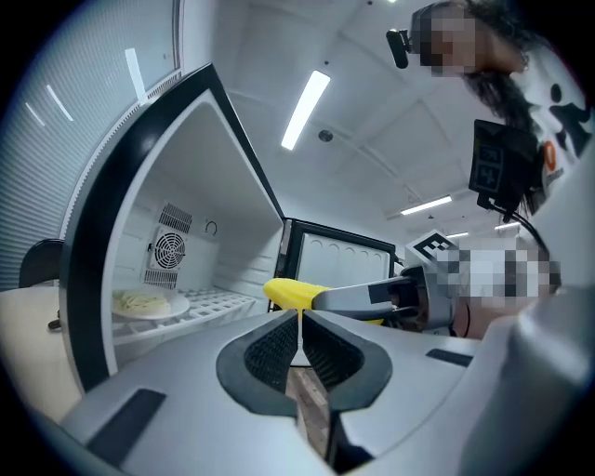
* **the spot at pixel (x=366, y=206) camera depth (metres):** 3.5
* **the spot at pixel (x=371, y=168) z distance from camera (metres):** 2.6
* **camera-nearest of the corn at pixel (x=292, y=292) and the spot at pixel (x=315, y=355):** spot at pixel (x=315, y=355)
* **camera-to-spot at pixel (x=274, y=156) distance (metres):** 2.8
